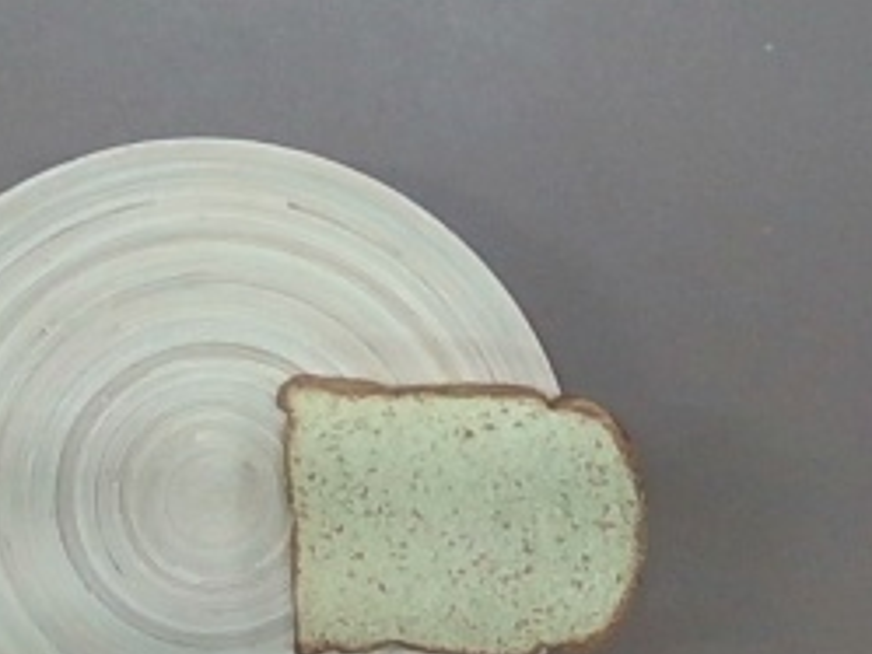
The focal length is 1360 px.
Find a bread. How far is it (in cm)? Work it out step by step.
Location: (464, 519)
Endpoints: (291, 513), (641, 527)
Size in the image = √((641 − 291)² + (527 − 513)²) = 350 px
Real size ≈ 13.9 cm
Depth = focal length × real size ÷ size in the image = 1360 × 13.9 ÷ 350 = 54.0 cm
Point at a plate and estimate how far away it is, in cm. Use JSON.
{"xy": [57, 452], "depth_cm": 56.6}
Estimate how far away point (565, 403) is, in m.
0.52
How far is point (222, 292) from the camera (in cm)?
55.2
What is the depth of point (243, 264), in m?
0.55
